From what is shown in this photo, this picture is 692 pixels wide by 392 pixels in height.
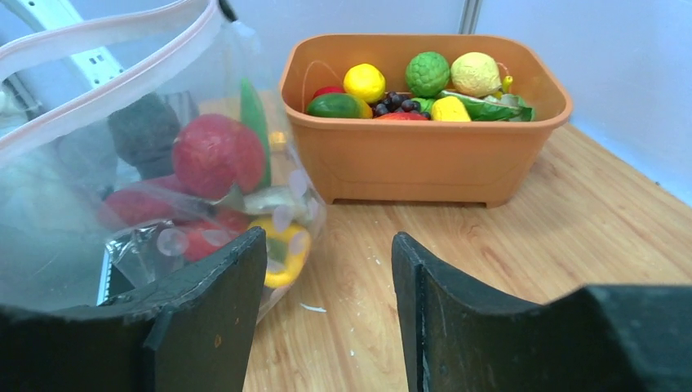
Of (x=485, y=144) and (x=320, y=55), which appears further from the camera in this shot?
(x=320, y=55)

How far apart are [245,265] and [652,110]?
72.8 centimetres

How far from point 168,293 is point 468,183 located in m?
0.460

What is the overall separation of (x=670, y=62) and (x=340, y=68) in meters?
0.518

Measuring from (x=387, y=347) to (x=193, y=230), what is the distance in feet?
0.809

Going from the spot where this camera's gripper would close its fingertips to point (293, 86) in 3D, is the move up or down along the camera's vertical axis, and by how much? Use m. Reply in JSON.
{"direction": "up", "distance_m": 0.182}

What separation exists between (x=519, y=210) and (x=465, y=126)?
0.211 m

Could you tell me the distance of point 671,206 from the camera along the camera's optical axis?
0.537m

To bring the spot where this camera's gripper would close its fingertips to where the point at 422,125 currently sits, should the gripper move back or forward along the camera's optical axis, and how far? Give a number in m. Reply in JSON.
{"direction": "forward", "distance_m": 0.255}

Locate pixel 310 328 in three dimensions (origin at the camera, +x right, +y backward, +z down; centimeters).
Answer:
(-3.7, -40.8, 15.7)

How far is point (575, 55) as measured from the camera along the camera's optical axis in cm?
67.3

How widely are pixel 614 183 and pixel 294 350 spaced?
570 mm

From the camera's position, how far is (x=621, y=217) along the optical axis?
52.2 cm

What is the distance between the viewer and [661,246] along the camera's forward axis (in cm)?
48.4

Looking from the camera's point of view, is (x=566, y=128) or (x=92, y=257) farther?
(x=566, y=128)

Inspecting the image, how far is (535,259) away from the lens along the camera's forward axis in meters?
0.471

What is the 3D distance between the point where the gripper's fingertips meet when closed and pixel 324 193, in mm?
375

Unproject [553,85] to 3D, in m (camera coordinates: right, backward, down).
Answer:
(0.285, -0.468, -0.146)

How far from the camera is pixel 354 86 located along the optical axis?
1.952 feet

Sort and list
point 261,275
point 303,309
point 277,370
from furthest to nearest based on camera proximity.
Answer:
point 303,309
point 277,370
point 261,275

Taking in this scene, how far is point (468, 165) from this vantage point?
0.457 metres

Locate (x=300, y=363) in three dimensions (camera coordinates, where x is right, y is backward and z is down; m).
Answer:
(-0.046, -0.380, 0.185)

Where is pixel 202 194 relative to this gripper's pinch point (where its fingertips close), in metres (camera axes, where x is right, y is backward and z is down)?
(-0.108, -0.136, -0.017)

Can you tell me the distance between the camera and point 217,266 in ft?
0.327

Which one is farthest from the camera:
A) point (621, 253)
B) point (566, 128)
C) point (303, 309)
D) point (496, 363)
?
point (566, 128)

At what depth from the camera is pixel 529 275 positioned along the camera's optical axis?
45.3 cm

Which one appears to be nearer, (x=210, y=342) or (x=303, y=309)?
(x=210, y=342)
